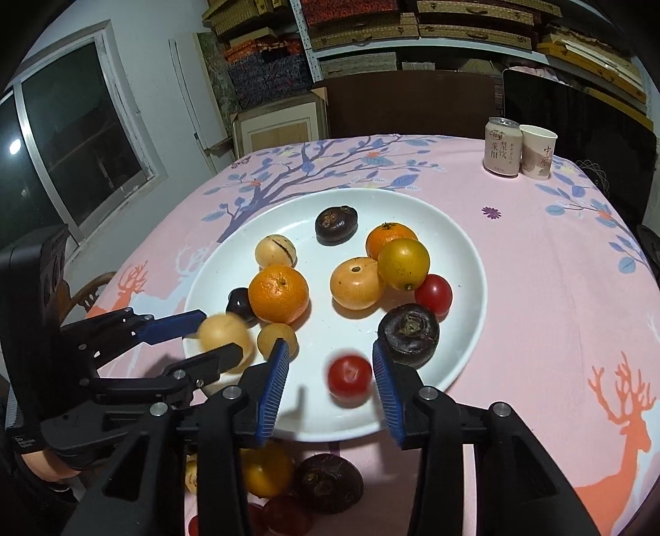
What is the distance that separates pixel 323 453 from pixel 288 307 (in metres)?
0.107

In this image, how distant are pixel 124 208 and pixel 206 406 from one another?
4.640 ft

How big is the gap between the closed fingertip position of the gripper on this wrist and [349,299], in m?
0.064

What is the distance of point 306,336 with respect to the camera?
196 mm

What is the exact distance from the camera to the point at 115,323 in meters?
0.135

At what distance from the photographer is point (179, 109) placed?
0.998 metres

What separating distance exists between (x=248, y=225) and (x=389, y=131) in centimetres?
110.6

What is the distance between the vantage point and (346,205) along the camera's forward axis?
26.7 cm

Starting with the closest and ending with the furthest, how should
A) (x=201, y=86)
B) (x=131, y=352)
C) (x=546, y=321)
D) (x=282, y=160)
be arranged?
(x=546, y=321) < (x=131, y=352) < (x=282, y=160) < (x=201, y=86)

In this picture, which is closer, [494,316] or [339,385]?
[339,385]

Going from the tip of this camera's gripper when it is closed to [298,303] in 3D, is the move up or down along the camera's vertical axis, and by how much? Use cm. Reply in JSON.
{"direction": "up", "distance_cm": 2.0}

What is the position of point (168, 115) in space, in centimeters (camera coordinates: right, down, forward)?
(-90.4, -91.5, 95.9)

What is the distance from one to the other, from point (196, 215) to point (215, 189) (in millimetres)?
99

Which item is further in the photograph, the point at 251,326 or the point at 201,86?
the point at 201,86

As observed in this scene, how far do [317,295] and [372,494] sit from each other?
16.5cm

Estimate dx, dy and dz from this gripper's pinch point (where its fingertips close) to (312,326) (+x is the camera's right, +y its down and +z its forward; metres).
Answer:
(-0.017, 0.000, 0.073)

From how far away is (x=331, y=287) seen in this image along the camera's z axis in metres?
0.196

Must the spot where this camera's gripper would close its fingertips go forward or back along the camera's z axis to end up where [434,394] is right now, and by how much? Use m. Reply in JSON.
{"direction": "back", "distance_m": 0.056}

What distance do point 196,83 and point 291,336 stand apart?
1666 mm

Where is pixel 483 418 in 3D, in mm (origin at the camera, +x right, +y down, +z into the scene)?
(49, 45, 63)

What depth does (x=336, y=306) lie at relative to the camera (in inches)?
8.26

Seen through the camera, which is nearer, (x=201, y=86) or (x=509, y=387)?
(x=509, y=387)

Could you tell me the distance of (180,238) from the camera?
1.200 feet

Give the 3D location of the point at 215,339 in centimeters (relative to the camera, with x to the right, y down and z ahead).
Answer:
(-8.0, 4.0, 15.8)

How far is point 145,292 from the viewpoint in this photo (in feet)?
0.955

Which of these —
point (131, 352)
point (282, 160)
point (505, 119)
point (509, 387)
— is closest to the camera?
point (509, 387)

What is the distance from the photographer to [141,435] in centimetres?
4.9
